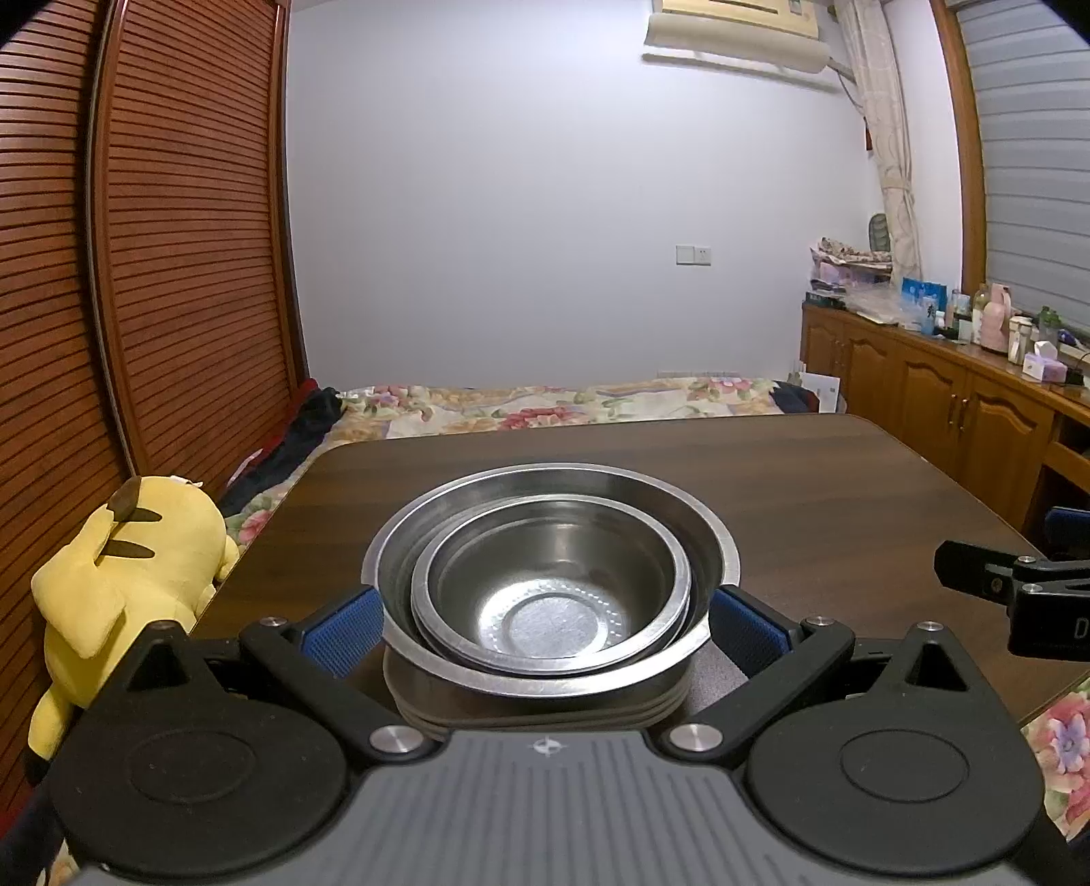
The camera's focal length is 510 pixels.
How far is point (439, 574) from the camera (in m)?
0.242
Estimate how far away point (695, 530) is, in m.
0.242
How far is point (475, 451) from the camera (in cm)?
50.4
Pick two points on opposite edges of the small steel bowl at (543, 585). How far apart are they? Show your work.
Actual span ≈ 12.5 cm
Opposite edges: (411, 591), (690, 578)
Span in pixels = √((690 - 411)² + (591 - 578)²) = 279 px
